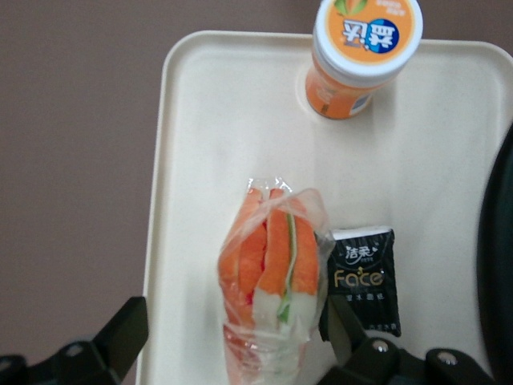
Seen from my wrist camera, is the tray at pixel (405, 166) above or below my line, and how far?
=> Up: 63 millimeters.
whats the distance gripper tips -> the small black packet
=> ~87 millimeters.
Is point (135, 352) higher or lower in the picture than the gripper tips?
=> Lower.
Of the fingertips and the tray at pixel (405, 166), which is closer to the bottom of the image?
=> The fingertips.
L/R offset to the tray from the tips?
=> Right: 118 millimeters.
